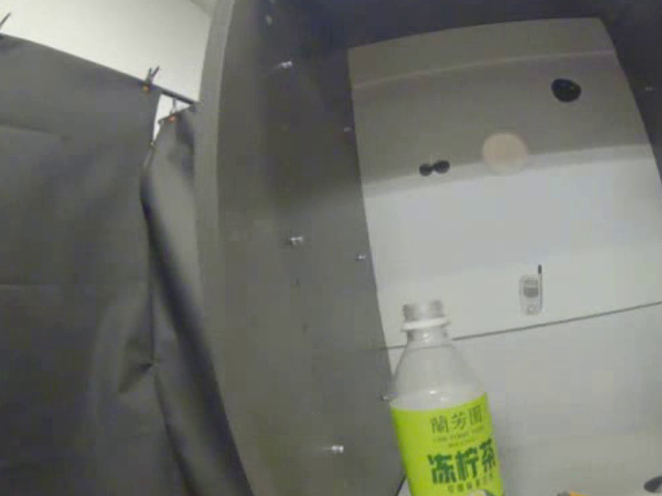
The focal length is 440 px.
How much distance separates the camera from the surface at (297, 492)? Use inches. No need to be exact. 9 in
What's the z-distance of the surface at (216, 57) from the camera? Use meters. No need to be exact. 0.25 m
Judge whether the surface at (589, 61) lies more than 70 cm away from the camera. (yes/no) no
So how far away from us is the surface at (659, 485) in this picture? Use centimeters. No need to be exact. 24 cm
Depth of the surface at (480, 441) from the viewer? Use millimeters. 225 mm
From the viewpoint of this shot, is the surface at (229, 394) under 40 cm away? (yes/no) yes
